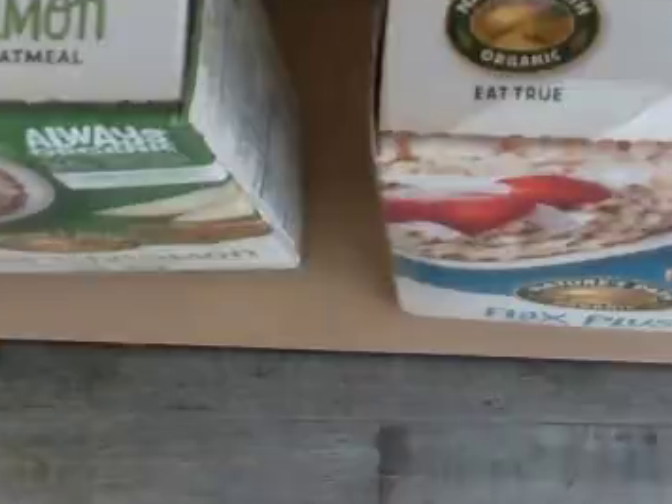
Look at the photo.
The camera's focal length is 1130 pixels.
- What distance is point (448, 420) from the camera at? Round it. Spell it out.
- forty-nine centimetres
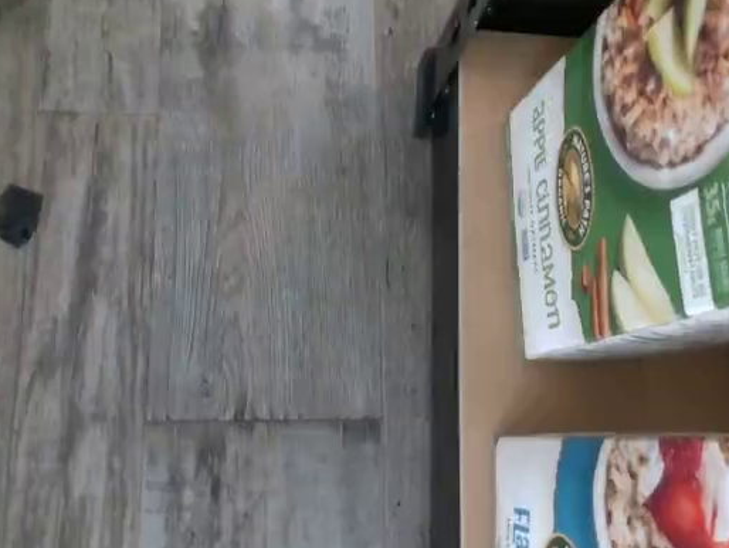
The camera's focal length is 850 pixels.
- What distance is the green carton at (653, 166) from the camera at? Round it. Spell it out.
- twenty-nine centimetres
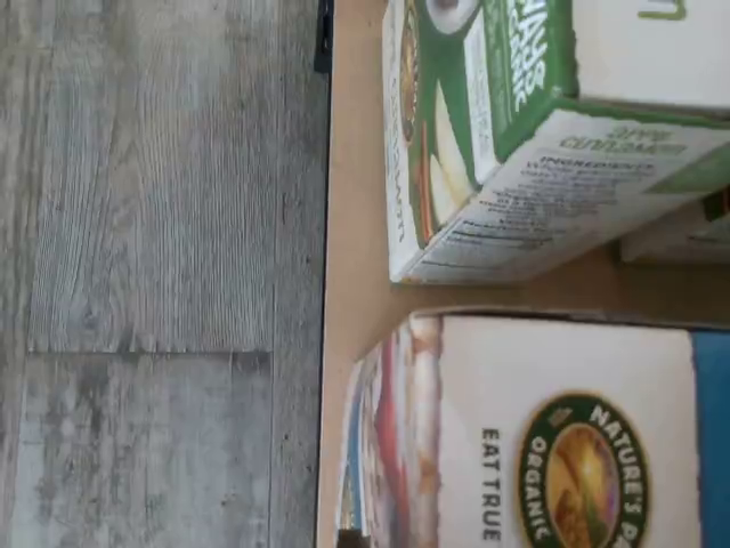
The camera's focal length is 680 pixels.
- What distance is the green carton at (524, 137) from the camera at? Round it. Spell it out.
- fourteen centimetres
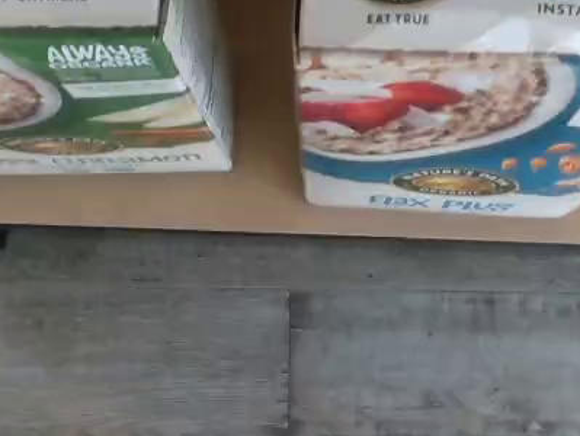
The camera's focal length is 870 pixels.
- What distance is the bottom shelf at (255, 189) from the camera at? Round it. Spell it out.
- forty-four centimetres
